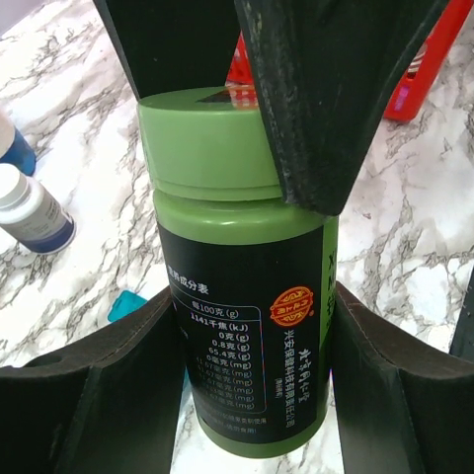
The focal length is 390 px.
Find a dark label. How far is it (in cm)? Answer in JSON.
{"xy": [248, 300], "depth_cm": 9.4}
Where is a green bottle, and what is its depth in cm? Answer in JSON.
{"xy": [250, 257], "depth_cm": 8.7}
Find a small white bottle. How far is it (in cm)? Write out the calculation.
Position in the image: (18, 202)
Edge pixels: (6, 230), (42, 185)
Apparent span = √((42 - 6)² + (230 - 185)²) = 58 px
True span ≈ 4.9 cm
Depth = focal length · true span / apparent span = 390 · 4.9 / 58 = 32.9 cm
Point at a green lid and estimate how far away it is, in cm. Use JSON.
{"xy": [204, 138], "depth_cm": 7.5}
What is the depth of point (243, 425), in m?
0.114
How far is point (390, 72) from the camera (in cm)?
7.9
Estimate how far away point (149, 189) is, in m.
0.416
